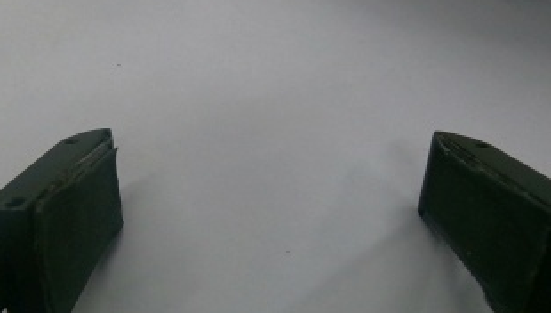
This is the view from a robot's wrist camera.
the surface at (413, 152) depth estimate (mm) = 120
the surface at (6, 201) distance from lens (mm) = 57
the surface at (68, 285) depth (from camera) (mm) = 65
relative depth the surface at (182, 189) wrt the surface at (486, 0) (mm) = -62
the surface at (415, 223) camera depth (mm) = 106
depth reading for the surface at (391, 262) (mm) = 99
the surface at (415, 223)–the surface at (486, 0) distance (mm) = 115
